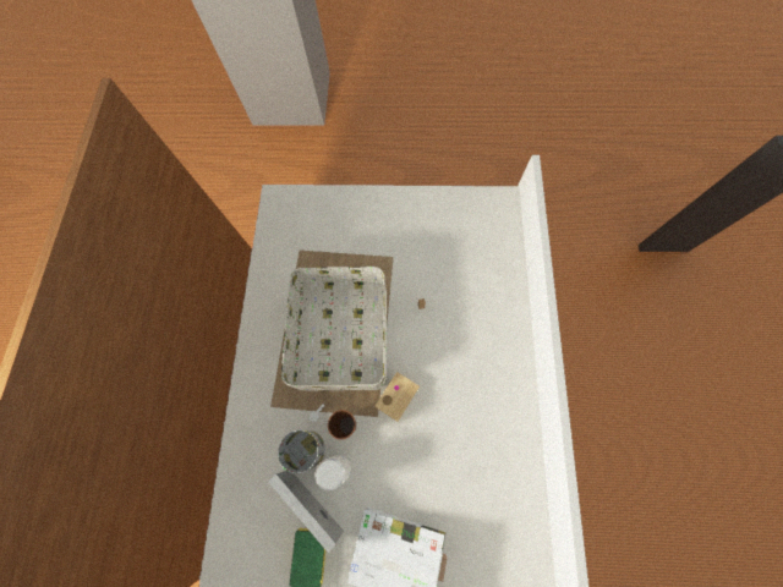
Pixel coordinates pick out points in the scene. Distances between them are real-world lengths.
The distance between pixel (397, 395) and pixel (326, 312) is 309 millimeters.
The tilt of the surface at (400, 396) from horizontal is 1°.
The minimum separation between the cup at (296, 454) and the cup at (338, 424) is 39 millimeters.
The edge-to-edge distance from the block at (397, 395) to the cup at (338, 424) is 58 millimeters.
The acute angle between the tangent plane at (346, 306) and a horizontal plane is 0°.
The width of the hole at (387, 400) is 26 millimeters.
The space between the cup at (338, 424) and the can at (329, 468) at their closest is 41 millimeters.
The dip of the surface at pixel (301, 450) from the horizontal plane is 0°.
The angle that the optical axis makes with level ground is 71°.
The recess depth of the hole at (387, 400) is 19 millimeters.
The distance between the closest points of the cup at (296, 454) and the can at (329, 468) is 13 millimeters.
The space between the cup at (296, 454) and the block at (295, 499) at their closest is 13 millimeters.
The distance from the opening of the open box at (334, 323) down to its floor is 109 millimeters.
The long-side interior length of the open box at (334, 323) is 305 millimeters.
